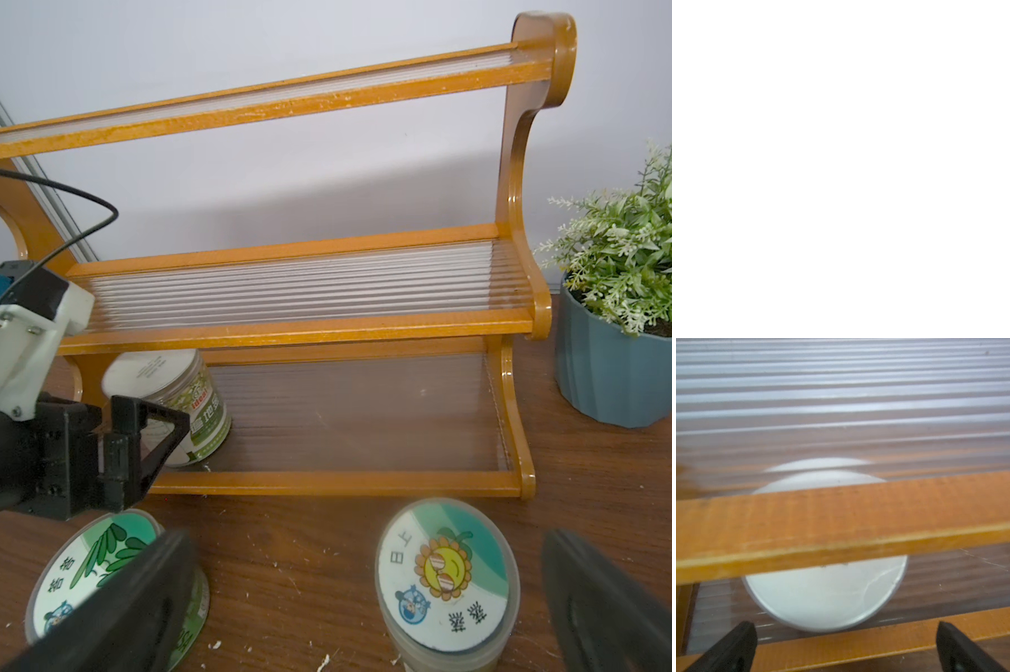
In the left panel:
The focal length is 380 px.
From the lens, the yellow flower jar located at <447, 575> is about 225 mm away.
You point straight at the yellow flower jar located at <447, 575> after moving 56 mm right and 131 mm down.
